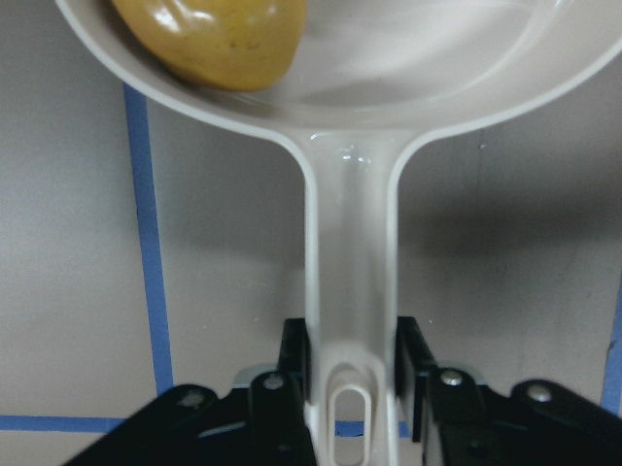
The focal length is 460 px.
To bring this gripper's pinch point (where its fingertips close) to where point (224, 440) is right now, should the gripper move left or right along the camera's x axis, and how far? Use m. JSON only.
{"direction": "left", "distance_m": 0.032}

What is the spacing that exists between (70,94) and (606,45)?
0.22 m

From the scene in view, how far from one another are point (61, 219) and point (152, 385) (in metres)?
0.10

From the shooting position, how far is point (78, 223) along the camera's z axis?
0.730ft

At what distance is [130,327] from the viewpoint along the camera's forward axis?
0.23m

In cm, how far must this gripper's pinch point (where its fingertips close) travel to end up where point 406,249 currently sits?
7.6

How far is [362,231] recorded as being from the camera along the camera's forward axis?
15.7 centimetres

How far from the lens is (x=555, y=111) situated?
8.07 inches

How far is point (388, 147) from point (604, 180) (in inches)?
4.94

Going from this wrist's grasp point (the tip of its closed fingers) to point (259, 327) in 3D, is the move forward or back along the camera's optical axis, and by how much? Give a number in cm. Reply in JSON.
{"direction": "forward", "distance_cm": 7.4}

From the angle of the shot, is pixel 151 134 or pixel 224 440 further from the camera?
pixel 151 134

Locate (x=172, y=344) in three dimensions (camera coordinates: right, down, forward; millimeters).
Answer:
(-76, 59, 237)

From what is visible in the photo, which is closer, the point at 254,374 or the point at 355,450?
the point at 254,374

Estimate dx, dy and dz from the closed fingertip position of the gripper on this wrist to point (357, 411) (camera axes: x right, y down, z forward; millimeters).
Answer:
(7, 49, 64)

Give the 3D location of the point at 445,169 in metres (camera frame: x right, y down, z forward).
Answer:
(0.059, -0.029, 0.212)

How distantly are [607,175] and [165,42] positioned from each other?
7.83 inches

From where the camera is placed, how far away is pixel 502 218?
0.22 m

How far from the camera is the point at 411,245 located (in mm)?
221

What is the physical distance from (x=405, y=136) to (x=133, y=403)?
20.4 cm

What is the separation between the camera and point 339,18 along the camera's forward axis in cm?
18.9

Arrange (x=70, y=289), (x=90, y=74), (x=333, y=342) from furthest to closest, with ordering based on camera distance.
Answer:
(x=70, y=289) → (x=90, y=74) → (x=333, y=342)

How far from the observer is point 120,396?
0.803ft

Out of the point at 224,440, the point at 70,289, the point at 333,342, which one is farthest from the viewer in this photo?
the point at 70,289

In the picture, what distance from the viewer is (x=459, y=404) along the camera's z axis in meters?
0.10

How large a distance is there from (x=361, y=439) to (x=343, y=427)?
0.01 m

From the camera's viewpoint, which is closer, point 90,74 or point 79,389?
point 90,74

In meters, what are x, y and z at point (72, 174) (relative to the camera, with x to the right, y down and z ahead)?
(-0.118, -0.028, 0.217)
